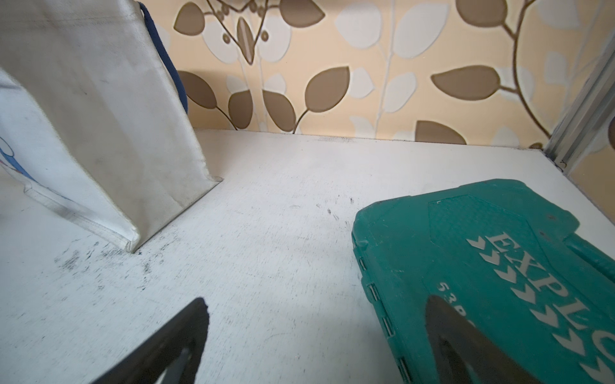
Q: Suppose you drive the end effector forward by 3 cm. Would you still come up short of the green case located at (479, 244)? (Y/N)
A: Y
Q: Left or right: where is the green case relative to the jaws?
A: With respect to the fingers, the green case is located on the right.
